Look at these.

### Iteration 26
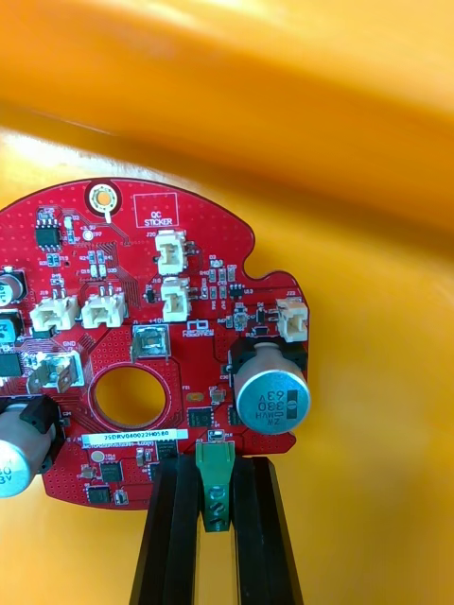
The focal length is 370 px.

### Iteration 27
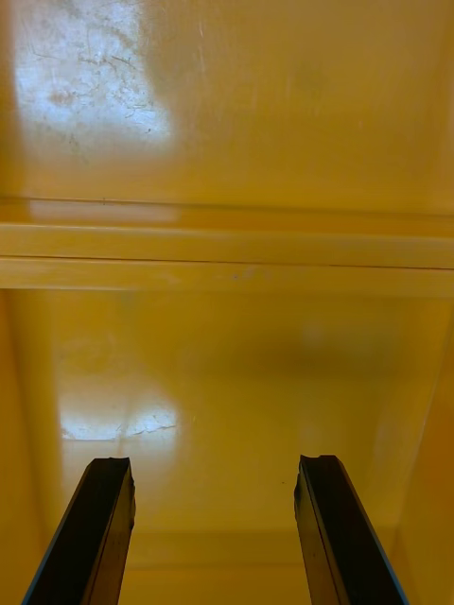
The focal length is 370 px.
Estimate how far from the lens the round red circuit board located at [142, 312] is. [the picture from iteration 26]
10.1 cm.
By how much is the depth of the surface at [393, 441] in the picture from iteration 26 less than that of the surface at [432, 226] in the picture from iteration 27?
8.4 cm.
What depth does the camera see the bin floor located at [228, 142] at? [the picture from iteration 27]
21.5 cm.
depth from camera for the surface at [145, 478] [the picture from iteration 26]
11.5 cm.
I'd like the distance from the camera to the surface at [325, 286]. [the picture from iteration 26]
11.4 cm.
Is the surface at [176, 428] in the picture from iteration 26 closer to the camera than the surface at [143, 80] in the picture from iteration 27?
Yes.
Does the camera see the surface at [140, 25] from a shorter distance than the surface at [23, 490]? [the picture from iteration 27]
Yes.
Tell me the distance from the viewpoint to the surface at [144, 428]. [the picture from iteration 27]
27.5 cm.
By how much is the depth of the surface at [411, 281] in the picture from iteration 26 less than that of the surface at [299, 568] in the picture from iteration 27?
21.1 cm.
